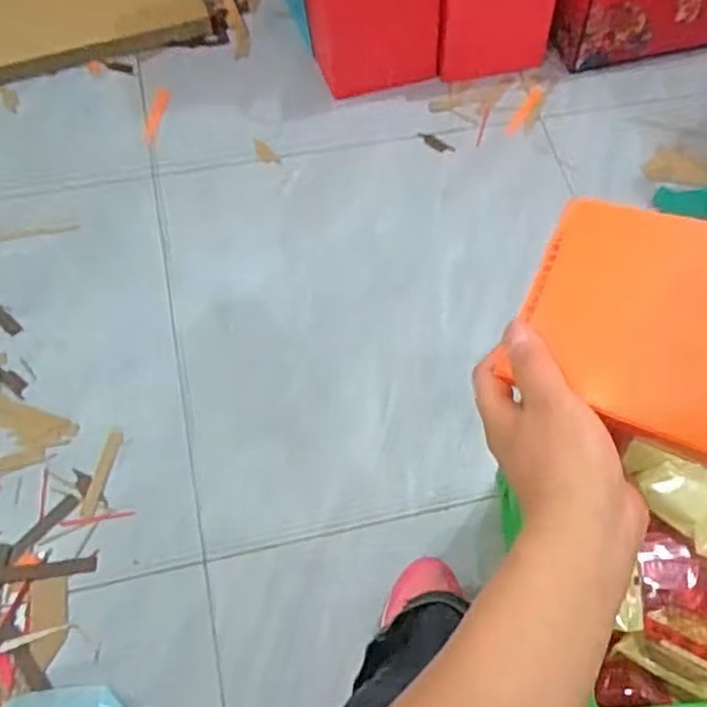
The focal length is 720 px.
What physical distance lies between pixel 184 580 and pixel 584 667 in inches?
23.94

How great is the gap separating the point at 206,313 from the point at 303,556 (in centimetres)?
39.1

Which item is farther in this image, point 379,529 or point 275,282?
point 275,282

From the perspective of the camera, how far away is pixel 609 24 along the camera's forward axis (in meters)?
1.204

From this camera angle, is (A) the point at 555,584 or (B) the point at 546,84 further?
(B) the point at 546,84

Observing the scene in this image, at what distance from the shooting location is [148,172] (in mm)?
1195

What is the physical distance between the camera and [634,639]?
654 mm

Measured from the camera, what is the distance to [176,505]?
0.862m

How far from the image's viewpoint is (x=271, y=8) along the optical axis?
4.437ft

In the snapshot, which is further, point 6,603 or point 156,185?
point 156,185

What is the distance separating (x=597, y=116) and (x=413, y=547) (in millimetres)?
786

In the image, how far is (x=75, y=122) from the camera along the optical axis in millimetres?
1264

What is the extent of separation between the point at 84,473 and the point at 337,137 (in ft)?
2.163

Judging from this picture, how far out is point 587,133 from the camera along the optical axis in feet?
3.823

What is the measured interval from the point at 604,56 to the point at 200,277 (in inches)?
30.02

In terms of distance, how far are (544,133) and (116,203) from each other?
66.4cm

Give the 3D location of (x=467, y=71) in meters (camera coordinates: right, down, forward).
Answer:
(0.191, -0.453, 1.240)

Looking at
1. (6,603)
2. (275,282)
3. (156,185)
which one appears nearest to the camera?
(6,603)

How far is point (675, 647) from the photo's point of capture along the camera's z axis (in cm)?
63.1

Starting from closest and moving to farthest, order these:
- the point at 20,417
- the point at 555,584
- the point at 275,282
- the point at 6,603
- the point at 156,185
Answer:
the point at 555,584
the point at 6,603
the point at 20,417
the point at 275,282
the point at 156,185

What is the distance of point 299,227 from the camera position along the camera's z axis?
1.139 metres

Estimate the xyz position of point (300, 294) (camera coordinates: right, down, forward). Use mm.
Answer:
(-71, -76, 1043)

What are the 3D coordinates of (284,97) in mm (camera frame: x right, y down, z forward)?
(-107, -409, 1271)
